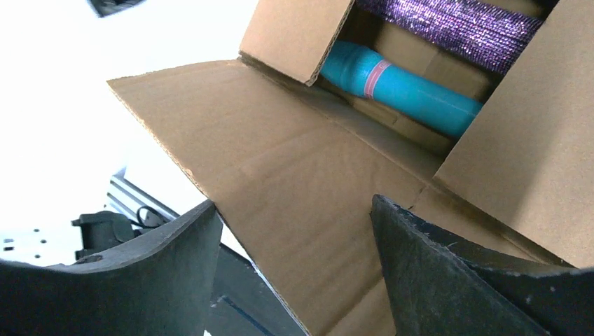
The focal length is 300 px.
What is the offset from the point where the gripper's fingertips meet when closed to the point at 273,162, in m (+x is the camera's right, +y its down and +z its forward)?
(-0.013, -0.021, 0.006)

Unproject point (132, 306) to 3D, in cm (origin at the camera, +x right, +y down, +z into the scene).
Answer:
(-3.6, 3.0, 6.5)

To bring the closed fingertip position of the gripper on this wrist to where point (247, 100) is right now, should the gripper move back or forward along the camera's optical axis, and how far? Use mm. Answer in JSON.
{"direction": "forward", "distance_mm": 42}

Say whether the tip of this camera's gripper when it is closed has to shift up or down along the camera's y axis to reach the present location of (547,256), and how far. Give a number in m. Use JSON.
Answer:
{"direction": "down", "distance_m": 0.022}

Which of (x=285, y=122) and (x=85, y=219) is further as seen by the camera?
(x=85, y=219)

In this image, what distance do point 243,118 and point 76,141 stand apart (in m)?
0.633

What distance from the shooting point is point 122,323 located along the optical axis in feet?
0.209

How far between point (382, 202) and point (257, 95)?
0.113 metres

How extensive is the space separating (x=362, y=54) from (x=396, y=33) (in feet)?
0.113

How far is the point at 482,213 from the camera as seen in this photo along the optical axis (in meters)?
0.148

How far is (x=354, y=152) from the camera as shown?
0.174m

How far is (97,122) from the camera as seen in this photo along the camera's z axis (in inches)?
25.65

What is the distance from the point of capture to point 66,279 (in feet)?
0.155

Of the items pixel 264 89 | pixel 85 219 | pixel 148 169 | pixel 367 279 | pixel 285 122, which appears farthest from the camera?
pixel 148 169

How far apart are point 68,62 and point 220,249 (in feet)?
1.641

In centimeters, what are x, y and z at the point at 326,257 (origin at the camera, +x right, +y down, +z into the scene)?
(1.1, 3.7, 12.5)

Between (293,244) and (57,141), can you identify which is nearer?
(293,244)

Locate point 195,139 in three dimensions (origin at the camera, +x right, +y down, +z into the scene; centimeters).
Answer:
(-5.4, -1.5, 15.7)

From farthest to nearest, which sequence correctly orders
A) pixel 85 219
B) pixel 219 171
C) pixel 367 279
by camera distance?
1. pixel 85 219
2. pixel 219 171
3. pixel 367 279

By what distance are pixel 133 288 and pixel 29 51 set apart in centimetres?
70.5

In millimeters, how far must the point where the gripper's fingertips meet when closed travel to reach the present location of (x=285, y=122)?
56

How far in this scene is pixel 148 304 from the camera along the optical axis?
71mm

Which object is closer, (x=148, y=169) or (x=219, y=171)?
(x=219, y=171)

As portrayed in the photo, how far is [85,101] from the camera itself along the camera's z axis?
0.627m

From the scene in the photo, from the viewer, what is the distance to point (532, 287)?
47 millimetres

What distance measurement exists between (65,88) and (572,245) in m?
0.774

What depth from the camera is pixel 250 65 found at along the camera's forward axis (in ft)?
0.772
